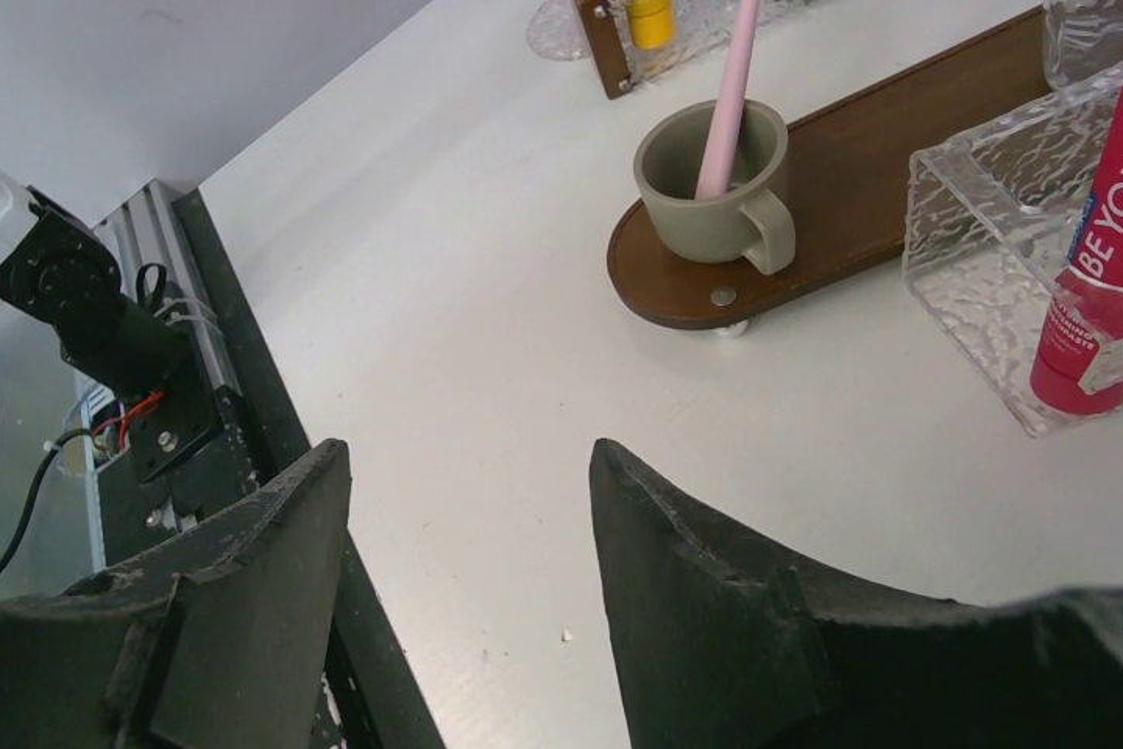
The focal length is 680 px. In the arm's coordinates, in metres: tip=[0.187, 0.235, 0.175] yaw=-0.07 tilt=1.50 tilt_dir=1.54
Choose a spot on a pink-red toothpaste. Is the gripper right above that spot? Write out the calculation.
Pink-red toothpaste: at (1094, 281)
Spot straight below the gripper: (657, 626)
Offset right in the picture ~ 0.165 m
Offset up in the picture ~ 0.070 m
Picture right, in the arm's axes = (cos(yaw), sin(yaw)) = (cos(-0.07), sin(-0.07)) = (0.998, -0.070)
Picture up, in the arm's axes = (-sin(yaw), cos(yaw)) = (0.070, 0.998)
Move = offset right * picture right + offset up * picture up = 0.165 * (0.998, -0.070) + 0.070 * (0.070, 0.998) = (0.170, 0.058) m
Goal = tip + move = (0.187, 0.235) + (0.170, 0.058) = (0.357, 0.293) m
Distance to move = sqrt(0.170**2 + 0.058**2) = 0.180 m
Lined up (within 0.02 m)? 0.180 >= 0.02, so no
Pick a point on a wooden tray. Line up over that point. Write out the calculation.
Wooden tray: at (855, 141)
Spot straight below the gripper: (657, 626)
Offset right in the picture ~ 0.137 m
Offset up in the picture ~ 0.213 m
Picture right, in the arm's axes = (cos(yaw), sin(yaw)) = (cos(-0.07), sin(-0.07)) = (0.998, -0.070)
Picture up, in the arm's axes = (-sin(yaw), cos(yaw)) = (0.070, 0.998)
Move = offset right * picture right + offset up * picture up = 0.137 * (0.998, -0.070) + 0.213 * (0.070, 0.998) = (0.152, 0.203) m
Goal = tip + move = (0.187, 0.235) + (0.152, 0.203) = (0.339, 0.438) m
Distance to move = sqrt(0.152**2 + 0.203**2) = 0.254 m
Already lined up (within 0.02 m)? 0.254 >= 0.02, so no
